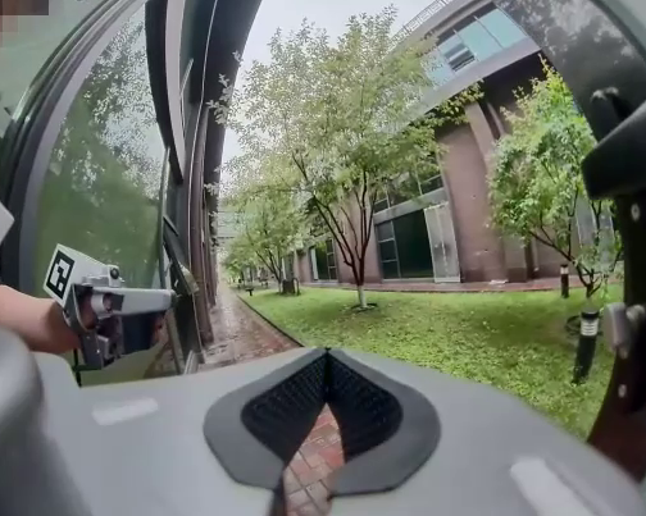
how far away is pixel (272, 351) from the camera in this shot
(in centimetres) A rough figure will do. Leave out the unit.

277

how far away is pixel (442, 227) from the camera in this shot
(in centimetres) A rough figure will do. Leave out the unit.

582

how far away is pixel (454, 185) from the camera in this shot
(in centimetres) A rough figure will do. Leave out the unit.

523

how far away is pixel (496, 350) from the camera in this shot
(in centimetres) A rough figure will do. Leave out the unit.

149

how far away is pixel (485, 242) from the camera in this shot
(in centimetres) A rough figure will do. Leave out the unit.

462

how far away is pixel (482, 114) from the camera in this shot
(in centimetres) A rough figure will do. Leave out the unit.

377

